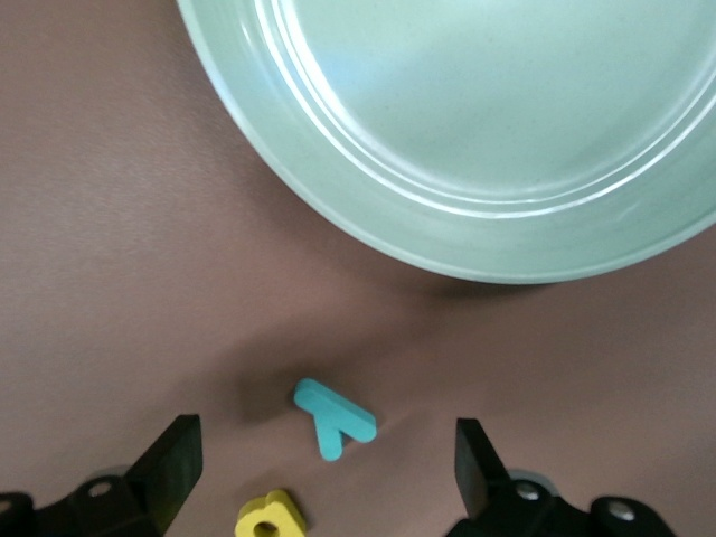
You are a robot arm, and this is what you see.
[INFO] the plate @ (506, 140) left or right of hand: right
